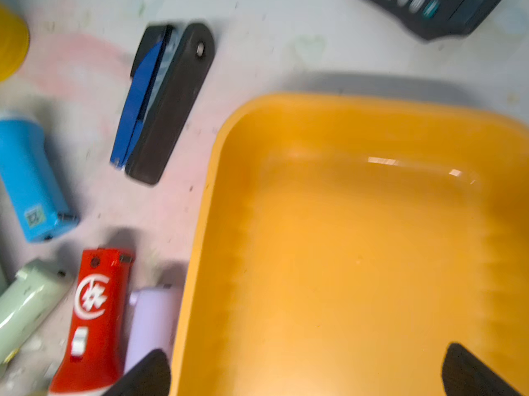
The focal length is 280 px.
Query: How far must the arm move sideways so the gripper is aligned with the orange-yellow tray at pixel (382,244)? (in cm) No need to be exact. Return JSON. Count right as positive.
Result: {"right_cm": 8}
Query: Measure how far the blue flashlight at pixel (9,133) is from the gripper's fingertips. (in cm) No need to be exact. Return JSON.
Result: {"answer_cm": 34}
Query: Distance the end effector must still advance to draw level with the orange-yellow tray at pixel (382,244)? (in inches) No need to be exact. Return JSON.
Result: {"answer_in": 6}
